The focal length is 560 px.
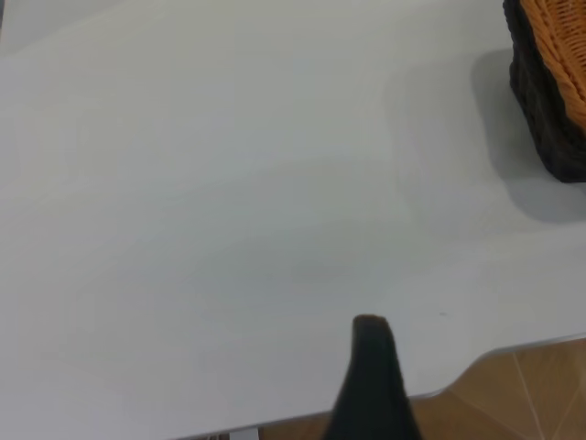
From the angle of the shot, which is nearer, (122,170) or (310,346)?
(310,346)

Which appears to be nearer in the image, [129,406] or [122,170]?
[129,406]

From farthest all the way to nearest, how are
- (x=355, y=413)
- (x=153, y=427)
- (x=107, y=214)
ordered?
(x=107, y=214)
(x=153, y=427)
(x=355, y=413)

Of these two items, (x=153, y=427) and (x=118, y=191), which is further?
(x=118, y=191)

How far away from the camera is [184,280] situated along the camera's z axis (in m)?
0.504

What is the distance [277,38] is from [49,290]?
1.145 feet

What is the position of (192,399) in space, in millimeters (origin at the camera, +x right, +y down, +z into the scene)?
(-87, 141, 460)

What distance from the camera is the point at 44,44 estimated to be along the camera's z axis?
63.9cm

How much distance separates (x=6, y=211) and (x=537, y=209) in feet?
1.636

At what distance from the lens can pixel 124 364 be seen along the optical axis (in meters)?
0.476

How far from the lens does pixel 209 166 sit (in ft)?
1.819

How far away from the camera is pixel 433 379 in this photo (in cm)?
45.3

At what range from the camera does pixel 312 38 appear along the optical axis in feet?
2.019

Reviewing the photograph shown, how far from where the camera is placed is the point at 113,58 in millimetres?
622

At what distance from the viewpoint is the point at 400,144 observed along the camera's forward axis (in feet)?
1.809

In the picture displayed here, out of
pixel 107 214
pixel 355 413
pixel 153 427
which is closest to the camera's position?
pixel 355 413

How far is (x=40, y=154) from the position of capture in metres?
0.572

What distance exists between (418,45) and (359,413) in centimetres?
57.1

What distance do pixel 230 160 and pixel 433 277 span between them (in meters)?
0.225

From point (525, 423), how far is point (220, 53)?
951 millimetres

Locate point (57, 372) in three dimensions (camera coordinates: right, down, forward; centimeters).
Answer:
(-20.3, 12.3, 47.7)

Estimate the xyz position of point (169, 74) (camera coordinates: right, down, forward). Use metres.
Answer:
(-0.139, -0.164, 0.607)

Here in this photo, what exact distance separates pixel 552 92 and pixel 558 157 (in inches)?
2.27
